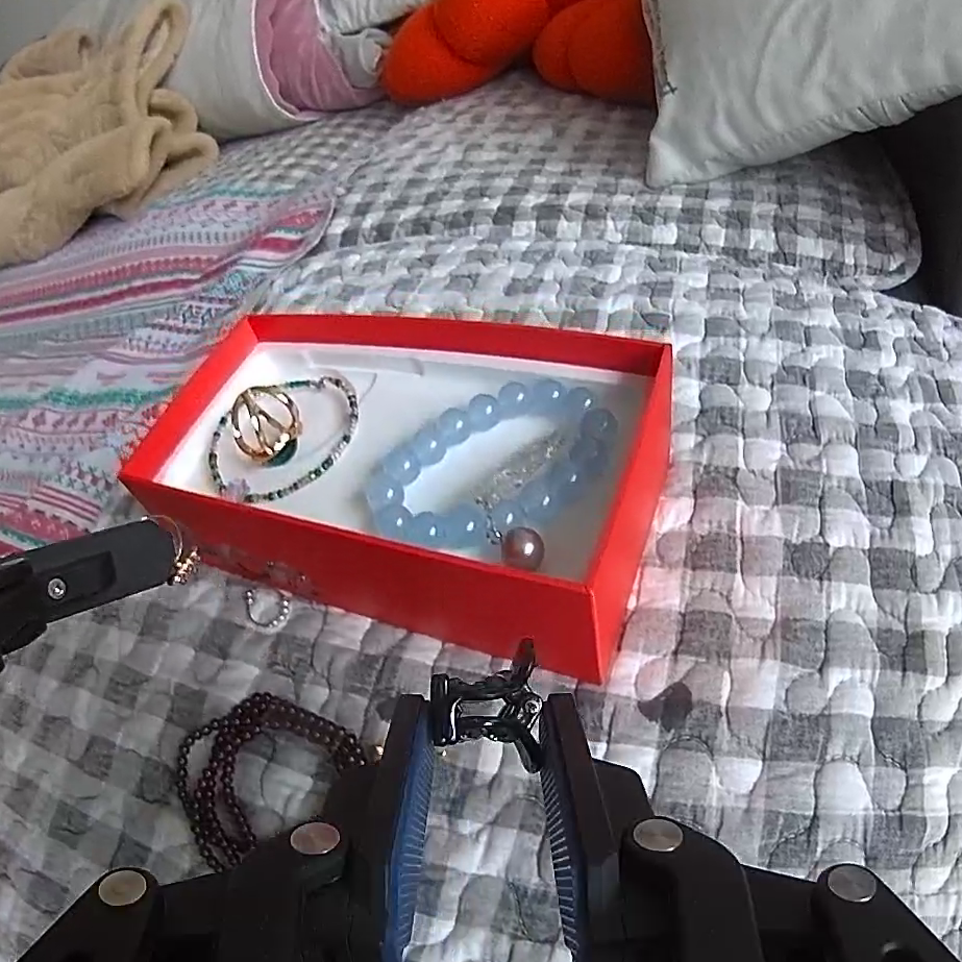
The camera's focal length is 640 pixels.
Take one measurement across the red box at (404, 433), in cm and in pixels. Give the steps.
True span ≈ 10.7 cm
Edge pixels: (354, 612), (437, 319)
Span in pixels = sqrt((437 - 354)^2 + (612 - 319)^2) = 305 px
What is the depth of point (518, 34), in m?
0.515
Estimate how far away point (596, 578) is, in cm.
14.8
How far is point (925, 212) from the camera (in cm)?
30.4
